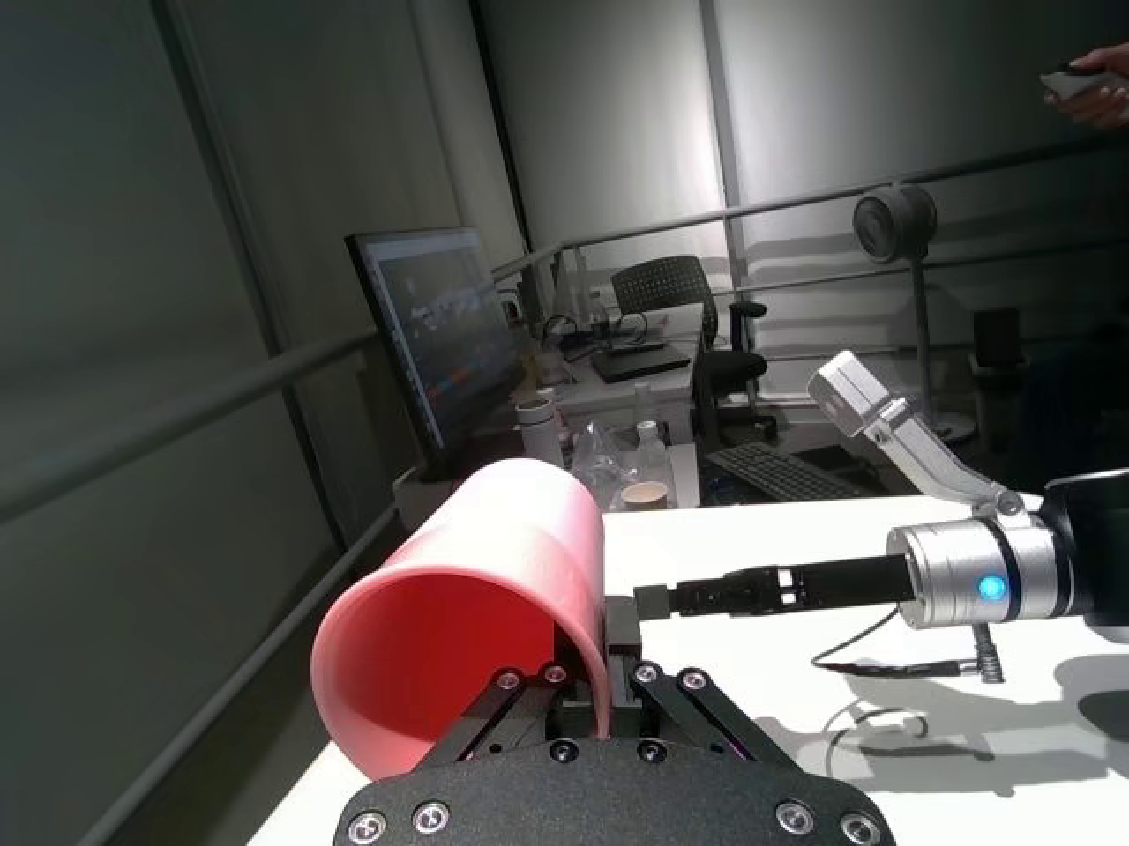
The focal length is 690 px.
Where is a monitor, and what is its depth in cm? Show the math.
Position in the image: (426, 281)
Opposite edges: (410, 233), (479, 423)
Apparent span = sqrt((479 - 410)^2 + (423 - 233)^2) = 202 px
Real span ≈ 36.2 cm
Distance from the camera = focal length * real span / apparent span = 690 * 36.2 / 202 = 123.7 cm
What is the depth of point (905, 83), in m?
2.699
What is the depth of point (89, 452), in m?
0.692
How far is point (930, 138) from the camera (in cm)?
274.1
